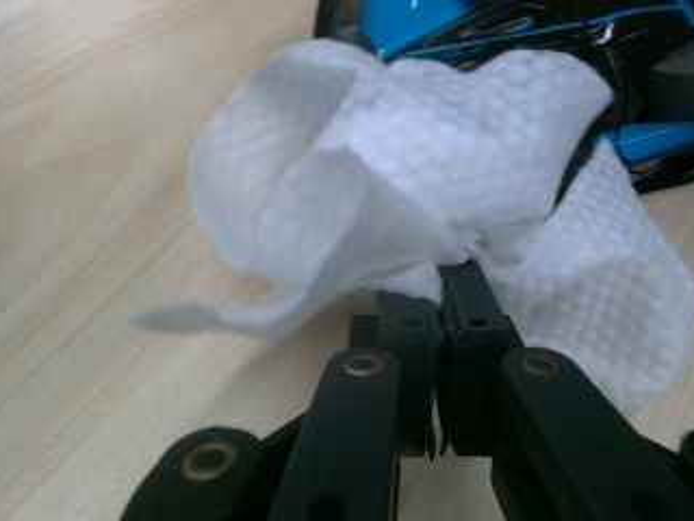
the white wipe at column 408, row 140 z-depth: 73 mm
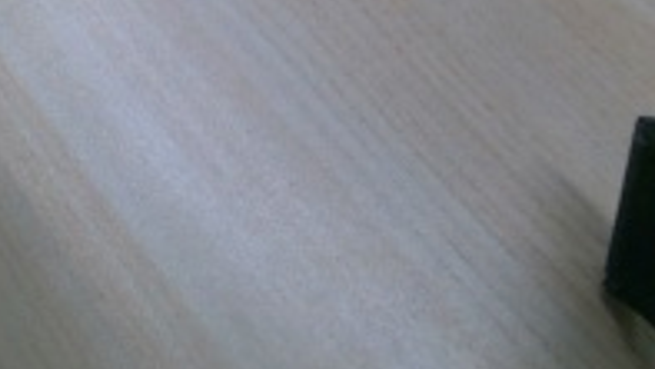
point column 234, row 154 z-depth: 104 mm
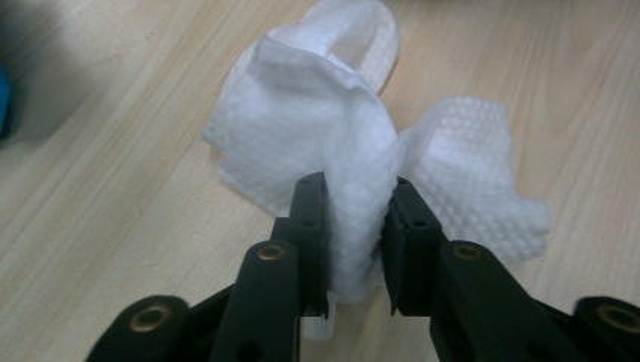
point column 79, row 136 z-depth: 120 mm
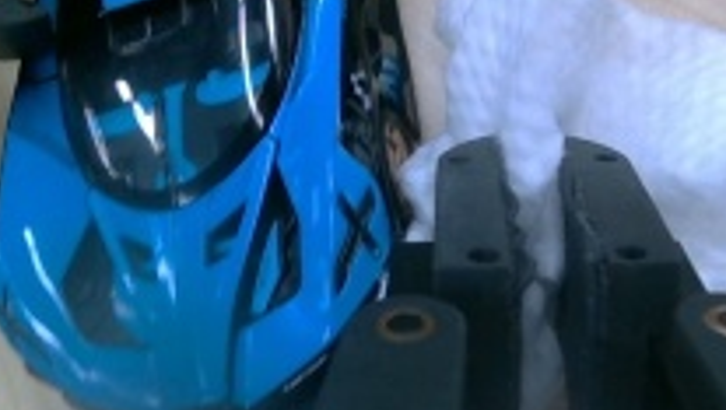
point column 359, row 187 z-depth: 107 mm
